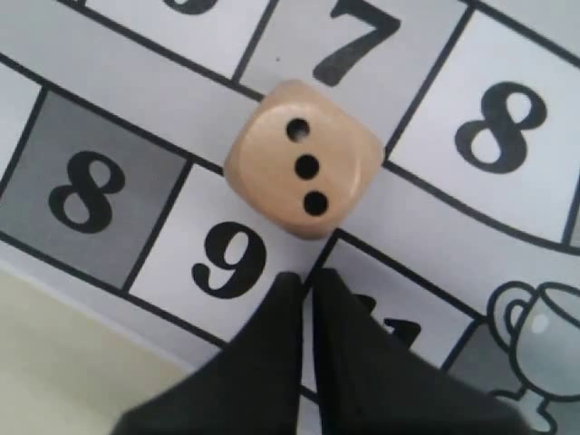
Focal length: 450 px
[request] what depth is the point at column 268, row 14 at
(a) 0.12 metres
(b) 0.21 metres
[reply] a
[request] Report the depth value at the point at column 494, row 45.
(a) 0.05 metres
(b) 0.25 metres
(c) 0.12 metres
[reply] c
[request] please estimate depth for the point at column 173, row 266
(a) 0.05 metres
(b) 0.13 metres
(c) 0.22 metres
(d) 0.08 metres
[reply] b
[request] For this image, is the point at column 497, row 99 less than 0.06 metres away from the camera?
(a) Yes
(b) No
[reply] b
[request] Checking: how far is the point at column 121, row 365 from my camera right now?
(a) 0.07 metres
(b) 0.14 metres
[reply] b
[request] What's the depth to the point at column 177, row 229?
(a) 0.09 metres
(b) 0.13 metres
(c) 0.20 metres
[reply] b
